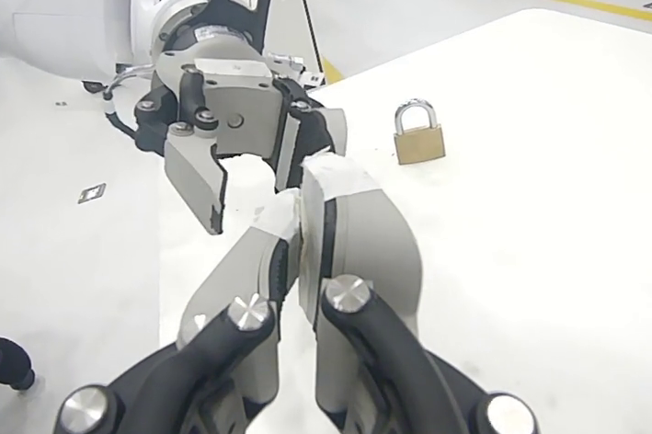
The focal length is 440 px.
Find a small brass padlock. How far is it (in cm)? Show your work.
Pixel: (420, 143)
Opposite edges: (396, 134), (440, 126)
Span in pixels = √((440 − 396)² + (134 − 126)²) = 45 px
True span ≈ 4.1 cm
Distance = focal length × true span / span in pixels = 440 × 4.1 / 45 = 40.1 cm
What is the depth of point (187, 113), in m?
0.20
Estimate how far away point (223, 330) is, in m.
0.08
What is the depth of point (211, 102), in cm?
21.4
